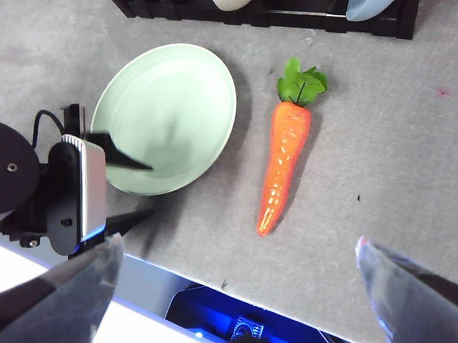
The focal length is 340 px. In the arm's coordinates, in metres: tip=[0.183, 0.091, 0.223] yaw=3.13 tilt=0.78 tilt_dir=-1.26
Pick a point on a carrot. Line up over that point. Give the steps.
Carrot: pixel (300, 87)
Where the gripper would land: (308, 284)
Gap right in the picture ≈ 0.009 m (measured in the arm's xy plane; from this camera angle, the point appears left of the landing spot)
Gap up in the picture ≈ 0.186 m
Picture right, in the arm's axes = (cos(yaw), sin(yaw)) = (cos(3.13), sin(3.13)) = (-1.000, 0.012)
Picture up, in the arm's axes = (-sin(yaw), cos(yaw)) = (-0.012, -1.000)
Move = gap right × picture right + gap up × picture up = 0.009 × (-1.000, 0.012) + 0.186 × (-0.012, -1.000) = (-0.011, -0.186) m
Goal = tip + move = (0.183, 0.091) + (-0.011, -0.186) = (0.172, -0.095) m
Length of the move = √((-0.011)² + (-0.186)²) = 0.186 m
Lined up before moving (within 0.02 m)? 0.186 ≥ 0.02, so no
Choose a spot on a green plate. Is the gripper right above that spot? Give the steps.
Green plate: pixel (165, 110)
Where the gripper would land: (308, 284)
Gap right in the picture ≈ -0.173 m
Gap up in the picture ≈ 0.222 m
Picture right, in the arm's axes = (cos(yaw), sin(yaw)) = (cos(3.13), sin(3.13)) = (-1.000, 0.012)
Picture up, in the arm's axes = (-sin(yaw), cos(yaw)) = (-0.012, -1.000)
Move = gap right × picture right + gap up × picture up = -0.173 × (-1.000, 0.012) + 0.222 × (-0.012, -1.000) = (0.170, -0.224) m
Goal = tip + move = (0.183, 0.091) + (0.170, -0.224) = (0.353, -0.133) m
Length of the move = √(0.170² + (-0.224)²) = 0.281 m
Lined up (within 0.02 m)? 0.281 ≥ 0.02, so no
